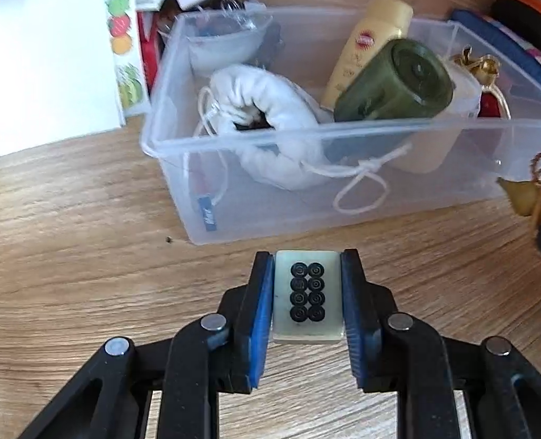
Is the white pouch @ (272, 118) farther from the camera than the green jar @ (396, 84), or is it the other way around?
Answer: the white pouch
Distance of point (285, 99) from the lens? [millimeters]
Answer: 157 millimeters
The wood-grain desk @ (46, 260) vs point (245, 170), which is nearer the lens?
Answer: point (245, 170)
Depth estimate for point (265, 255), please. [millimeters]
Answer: 120 millimeters
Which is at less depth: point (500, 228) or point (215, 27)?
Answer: point (500, 228)
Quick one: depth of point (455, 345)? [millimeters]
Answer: 71 millimeters
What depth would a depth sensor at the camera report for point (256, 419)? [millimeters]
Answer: 120 millimeters
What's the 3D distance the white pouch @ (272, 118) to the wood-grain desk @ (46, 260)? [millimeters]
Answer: 158 millimeters
